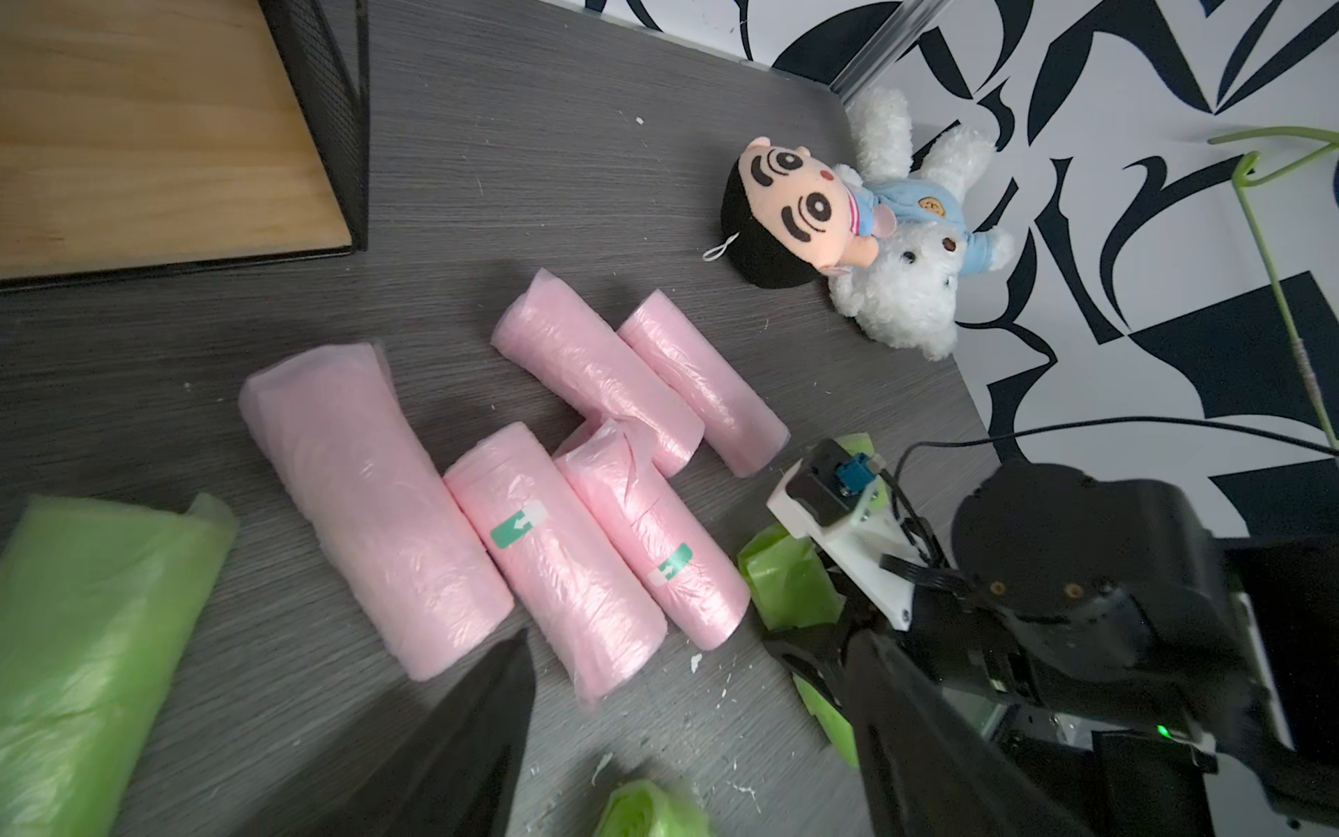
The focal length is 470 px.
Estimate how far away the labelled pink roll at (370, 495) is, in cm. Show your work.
Actual size ≈ 13.8 cm
Edge pixels: (295, 355), (458, 658)
Size in the image = √((458 − 295)² + (658 − 355)²) = 344 px
Depth = focal length × actual size ÷ size in the image = 470 × 13.8 ÷ 344 = 18.9 cm
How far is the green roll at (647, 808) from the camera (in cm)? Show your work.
Actual size ≈ 4.9 cm
Edge pixels: (604, 808), (699, 808)
Size in the image = 699 − 604 = 95 px
Depth = focal length × actual size ÷ size in the image = 470 × 4.9 ÷ 95 = 24.2 cm
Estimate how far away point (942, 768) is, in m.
0.070
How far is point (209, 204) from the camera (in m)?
0.223
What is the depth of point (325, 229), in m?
0.249
